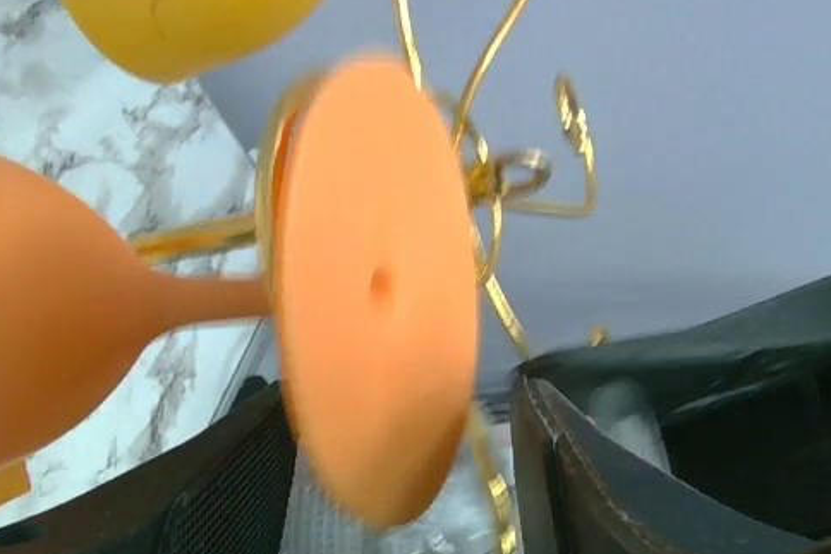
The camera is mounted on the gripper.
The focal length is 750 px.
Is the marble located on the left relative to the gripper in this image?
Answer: Yes
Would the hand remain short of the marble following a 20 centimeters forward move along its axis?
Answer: Yes
